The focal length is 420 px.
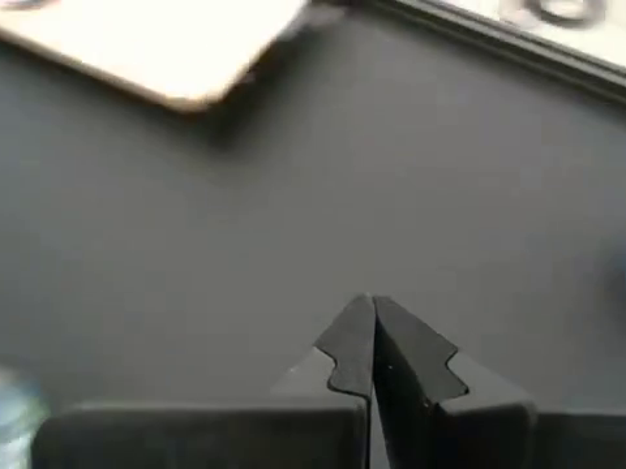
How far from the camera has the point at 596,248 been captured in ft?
0.849

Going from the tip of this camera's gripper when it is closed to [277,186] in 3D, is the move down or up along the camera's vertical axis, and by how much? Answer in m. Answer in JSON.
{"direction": "up", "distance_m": 0.053}

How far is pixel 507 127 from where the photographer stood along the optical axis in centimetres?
31.0

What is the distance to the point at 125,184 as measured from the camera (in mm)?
312

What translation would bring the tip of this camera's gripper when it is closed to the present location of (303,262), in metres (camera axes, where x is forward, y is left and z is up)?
(0.163, 0.021, 0.001)

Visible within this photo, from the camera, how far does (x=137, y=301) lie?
0.267 m

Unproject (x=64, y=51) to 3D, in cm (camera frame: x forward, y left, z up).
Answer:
(31.9, 18.3, 13.5)

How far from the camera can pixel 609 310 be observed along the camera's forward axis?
0.785 ft

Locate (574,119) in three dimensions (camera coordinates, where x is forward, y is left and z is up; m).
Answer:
(0.308, -0.197, 0.087)

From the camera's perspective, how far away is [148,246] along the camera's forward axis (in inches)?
11.22

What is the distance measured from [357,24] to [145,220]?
0.252 metres

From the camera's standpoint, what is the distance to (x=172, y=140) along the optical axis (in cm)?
32.9

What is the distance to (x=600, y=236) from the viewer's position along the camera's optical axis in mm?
262

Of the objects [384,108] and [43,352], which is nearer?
[43,352]

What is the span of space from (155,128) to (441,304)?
0.251 metres

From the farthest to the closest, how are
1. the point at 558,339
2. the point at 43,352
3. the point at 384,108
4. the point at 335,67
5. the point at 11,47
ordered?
1. the point at 11,47
2. the point at 335,67
3. the point at 384,108
4. the point at 43,352
5. the point at 558,339

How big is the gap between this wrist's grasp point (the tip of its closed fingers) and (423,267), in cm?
16.3

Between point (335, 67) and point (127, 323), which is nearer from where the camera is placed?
point (127, 323)

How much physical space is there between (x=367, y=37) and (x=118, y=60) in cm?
20.2

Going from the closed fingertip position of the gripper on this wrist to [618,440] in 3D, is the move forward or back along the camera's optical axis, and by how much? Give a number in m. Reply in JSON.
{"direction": "back", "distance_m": 0.076}

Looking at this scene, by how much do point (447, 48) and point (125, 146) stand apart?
10.80 inches

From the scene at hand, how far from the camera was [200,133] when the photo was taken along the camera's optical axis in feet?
1.082

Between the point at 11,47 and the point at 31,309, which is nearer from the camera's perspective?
the point at 31,309

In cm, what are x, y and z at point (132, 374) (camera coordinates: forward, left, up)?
(24.5, 10.3, -8.0)

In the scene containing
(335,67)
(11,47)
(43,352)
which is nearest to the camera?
(43,352)

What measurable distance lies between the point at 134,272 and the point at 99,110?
0.516 ft

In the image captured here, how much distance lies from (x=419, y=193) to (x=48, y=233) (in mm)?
256
